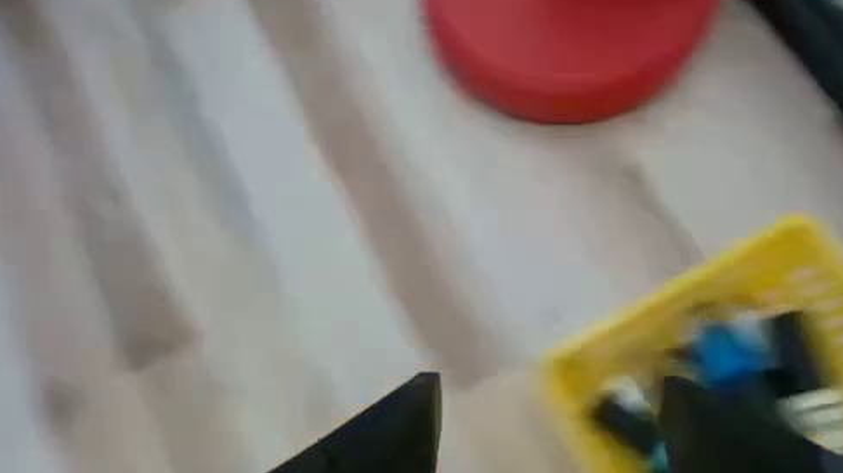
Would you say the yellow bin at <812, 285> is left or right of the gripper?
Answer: Right.
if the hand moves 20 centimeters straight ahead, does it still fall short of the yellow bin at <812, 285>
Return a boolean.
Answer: False
